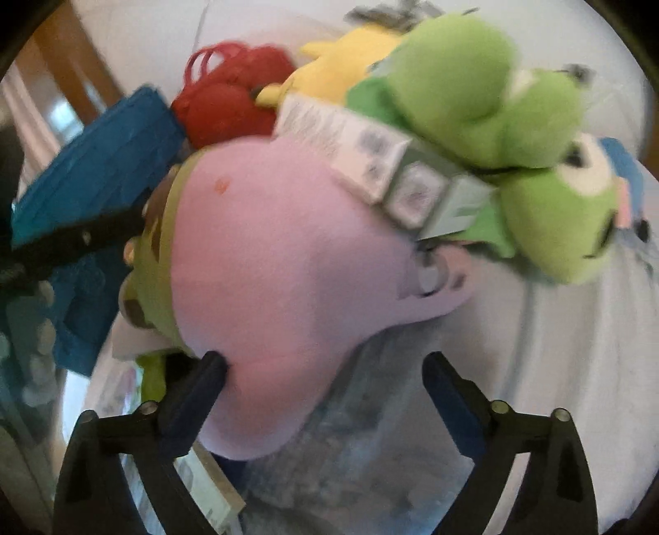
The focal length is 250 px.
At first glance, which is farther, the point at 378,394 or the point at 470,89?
the point at 378,394

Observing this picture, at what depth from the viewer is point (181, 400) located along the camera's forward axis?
7.4cm

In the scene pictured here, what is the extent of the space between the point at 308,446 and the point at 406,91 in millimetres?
242

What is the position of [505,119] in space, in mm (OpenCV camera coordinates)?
(90, -80, 84)

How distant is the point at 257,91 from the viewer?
35.8 cm

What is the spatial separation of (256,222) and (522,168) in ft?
0.489

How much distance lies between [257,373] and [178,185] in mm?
106

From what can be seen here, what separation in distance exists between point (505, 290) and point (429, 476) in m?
0.151

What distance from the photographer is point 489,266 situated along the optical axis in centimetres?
18.4

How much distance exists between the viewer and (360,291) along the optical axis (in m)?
0.131

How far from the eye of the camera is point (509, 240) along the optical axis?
0.144 metres

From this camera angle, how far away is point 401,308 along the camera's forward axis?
14.9 centimetres

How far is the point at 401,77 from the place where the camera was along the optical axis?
99 mm

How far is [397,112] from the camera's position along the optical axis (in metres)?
0.125

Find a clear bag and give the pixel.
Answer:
[356,452]

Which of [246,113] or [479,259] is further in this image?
[246,113]

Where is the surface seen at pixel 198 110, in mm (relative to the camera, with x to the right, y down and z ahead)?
(-256, -340, 377)

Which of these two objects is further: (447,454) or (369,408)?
(369,408)
